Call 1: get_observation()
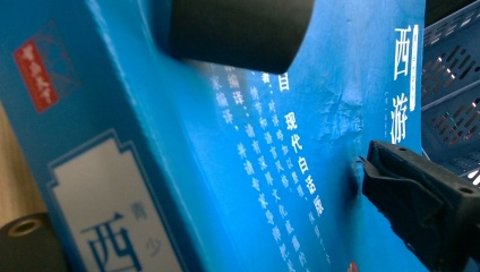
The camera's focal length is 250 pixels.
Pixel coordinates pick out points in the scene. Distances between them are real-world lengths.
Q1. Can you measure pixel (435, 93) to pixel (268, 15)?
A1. 46.0 centimetres or so.

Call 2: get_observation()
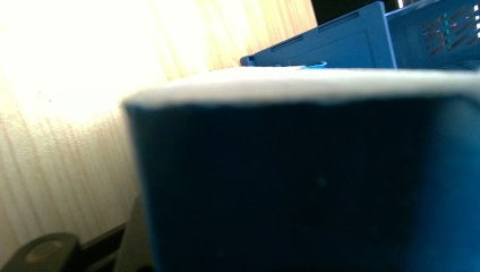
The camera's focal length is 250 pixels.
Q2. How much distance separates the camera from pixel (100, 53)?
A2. That's 9.8 centimetres.

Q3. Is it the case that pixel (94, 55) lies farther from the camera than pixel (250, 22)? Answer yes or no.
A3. no

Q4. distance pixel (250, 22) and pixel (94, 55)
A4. They're about 15.2 centimetres apart.

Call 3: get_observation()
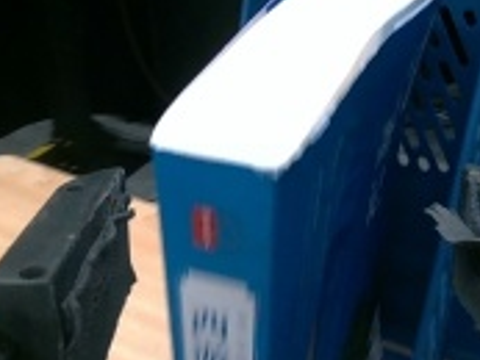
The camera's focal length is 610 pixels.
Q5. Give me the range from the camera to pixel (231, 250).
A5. It's about 14.2 centimetres away.

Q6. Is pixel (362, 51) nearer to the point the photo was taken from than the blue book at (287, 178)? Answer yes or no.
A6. no

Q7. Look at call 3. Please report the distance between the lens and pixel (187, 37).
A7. Its depth is about 157.7 centimetres.

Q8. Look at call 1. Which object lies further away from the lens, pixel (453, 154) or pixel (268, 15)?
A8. The farther one is pixel (453, 154).

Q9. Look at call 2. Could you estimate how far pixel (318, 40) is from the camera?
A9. 16.4 centimetres, roughly.

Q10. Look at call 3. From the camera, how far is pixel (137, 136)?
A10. It's roughly 164.5 centimetres from the lens.

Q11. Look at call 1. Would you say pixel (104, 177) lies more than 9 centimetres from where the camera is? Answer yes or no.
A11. no

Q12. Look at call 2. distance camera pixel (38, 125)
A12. 7.8 centimetres, roughly.

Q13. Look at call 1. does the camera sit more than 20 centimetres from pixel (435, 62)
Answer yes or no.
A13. yes

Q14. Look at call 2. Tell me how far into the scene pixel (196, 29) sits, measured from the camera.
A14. The camera is 15.1 centimetres from pixel (196, 29).

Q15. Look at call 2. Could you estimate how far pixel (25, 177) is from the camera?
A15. It's 7.3 centimetres away.

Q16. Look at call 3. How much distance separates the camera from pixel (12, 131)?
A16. It's 164.2 centimetres away.

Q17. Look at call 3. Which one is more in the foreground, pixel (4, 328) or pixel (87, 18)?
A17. Going with pixel (4, 328).

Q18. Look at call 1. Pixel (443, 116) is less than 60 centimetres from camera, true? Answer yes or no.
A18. yes

